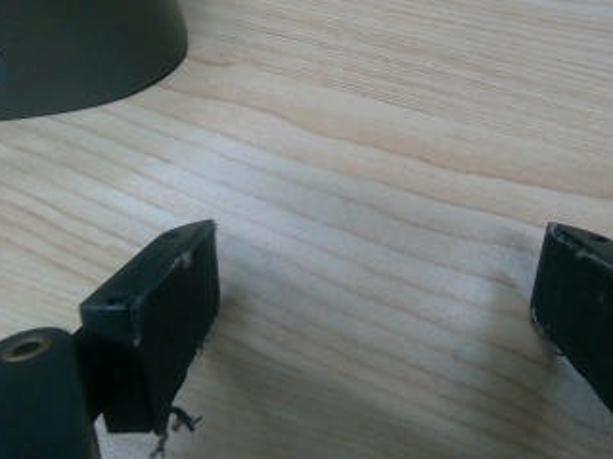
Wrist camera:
The range from the camera to point <297, 190> is 5 inches.
The range from the camera to point <35, 62> is 5 inches.
The range from the camera to point <453, 354> is 4 inches.
The range from the camera to point <322, 299> is 4 inches.
The range from the camera to point <546, 326> is 4 inches.
The range from the camera to point <295, 144> is 5 inches.
The camera depth at point <244, 268> is 4 inches.
